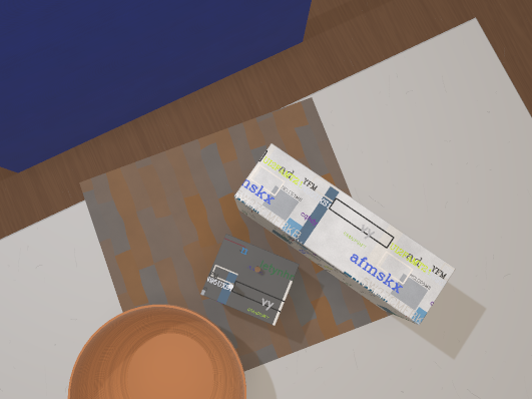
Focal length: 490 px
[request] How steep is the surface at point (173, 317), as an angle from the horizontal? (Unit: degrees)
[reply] About 55°
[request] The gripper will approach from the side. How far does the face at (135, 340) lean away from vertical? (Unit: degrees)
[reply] About 46°
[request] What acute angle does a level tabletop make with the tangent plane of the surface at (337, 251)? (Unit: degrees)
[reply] About 0°
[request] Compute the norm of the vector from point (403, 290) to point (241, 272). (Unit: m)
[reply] About 0.157 meters
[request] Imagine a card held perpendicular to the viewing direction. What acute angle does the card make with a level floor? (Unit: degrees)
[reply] About 7°
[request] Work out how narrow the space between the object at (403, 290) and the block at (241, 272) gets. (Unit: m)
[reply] About 0.014 meters
